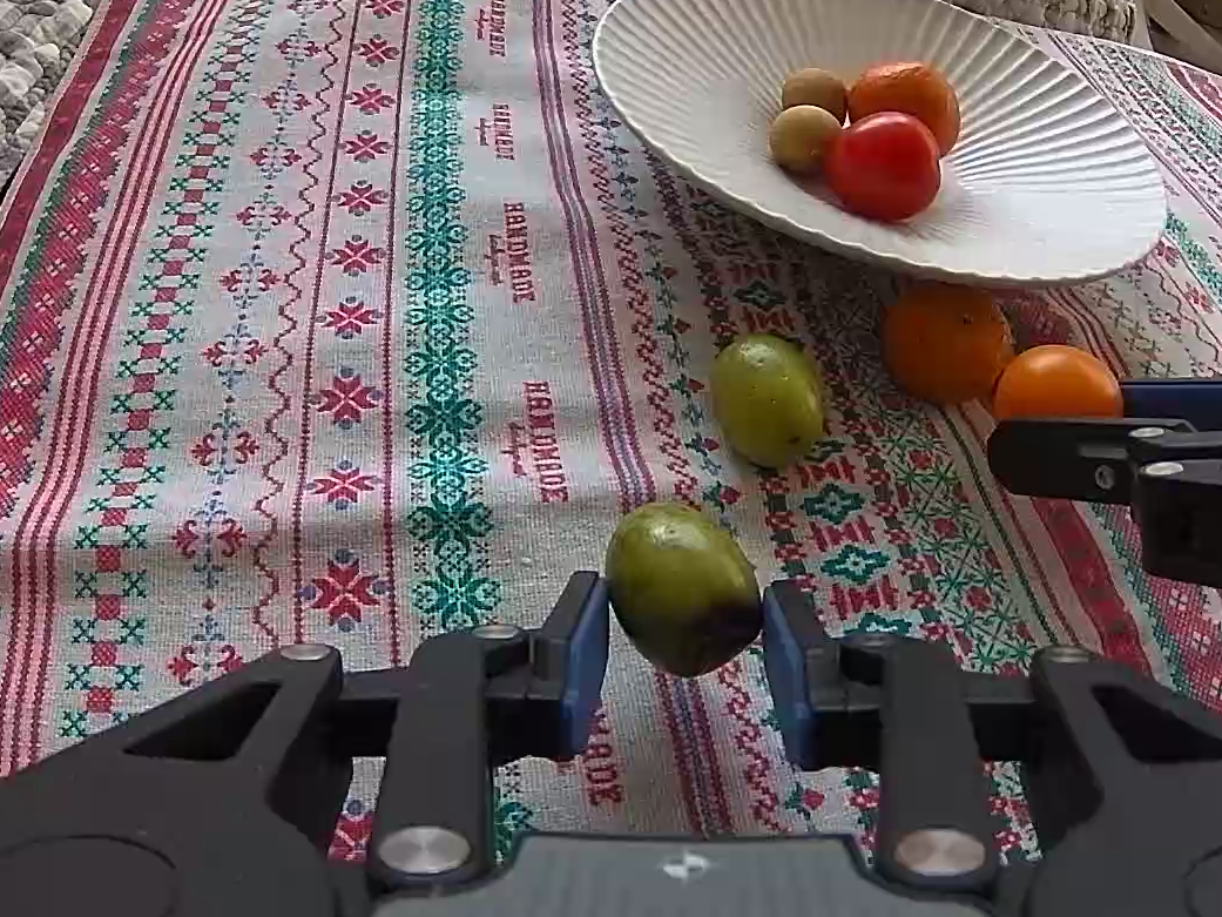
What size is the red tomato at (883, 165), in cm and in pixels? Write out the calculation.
Real size ≈ 3.5 cm
Opposite edges: (861, 121), (909, 217)
Apparent size = sqrt((909 - 861)^2 + (217 - 121)^2) = 107 px
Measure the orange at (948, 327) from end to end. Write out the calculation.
Real size ≈ 3.4 cm
Opposite edges: (948, 285), (948, 405)
Apparent size = 405 - 285 = 120 px
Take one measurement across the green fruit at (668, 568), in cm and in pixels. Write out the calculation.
Real size ≈ 3.2 cm
Opposite edges: (631, 513), (729, 660)
Apparent size = sqrt((729 - 631)^2 + (660 - 513)^2) = 177 px
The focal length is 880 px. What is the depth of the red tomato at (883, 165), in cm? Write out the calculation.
Depth = focal length * real size / apparent size = 880 * 3.5 / 107 = 28.8 cm
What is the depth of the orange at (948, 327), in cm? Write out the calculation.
Depth = focal length * real size / apparent size = 880 * 3.4 / 120 = 24.9 cm
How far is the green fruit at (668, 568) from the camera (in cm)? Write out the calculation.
Depth = focal length * real size / apparent size = 880 * 3.2 / 177 = 15.9 cm
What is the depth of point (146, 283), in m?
0.22
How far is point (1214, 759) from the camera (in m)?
0.07
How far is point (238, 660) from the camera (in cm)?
16.1
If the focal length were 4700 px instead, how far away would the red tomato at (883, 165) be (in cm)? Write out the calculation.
Depth = focal length * real size / apparent size = 4700 * 3.5 / 107 = 153.7 cm
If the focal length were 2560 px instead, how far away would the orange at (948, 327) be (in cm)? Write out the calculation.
Depth = focal length * real size / apparent size = 2560 * 3.4 / 120 = 72.5 cm
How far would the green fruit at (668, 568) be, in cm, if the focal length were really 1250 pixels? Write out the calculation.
Depth = focal length * real size / apparent size = 1250 * 3.2 / 177 = 22.6 cm
